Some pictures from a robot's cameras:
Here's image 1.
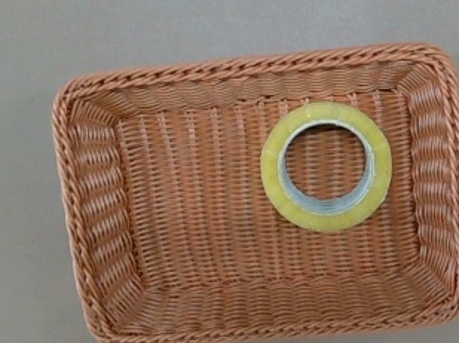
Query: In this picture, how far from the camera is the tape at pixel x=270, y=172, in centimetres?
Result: About 49.1 centimeters
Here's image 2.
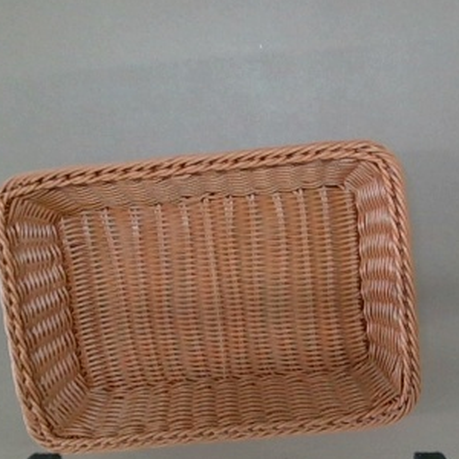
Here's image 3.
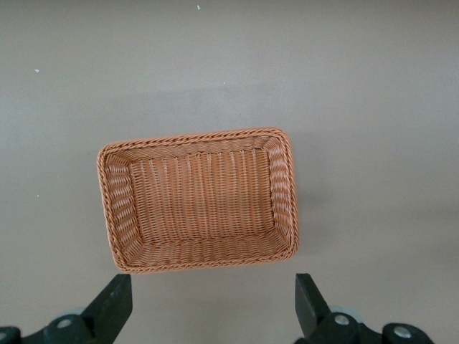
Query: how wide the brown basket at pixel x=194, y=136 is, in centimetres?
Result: About 24.1 centimeters
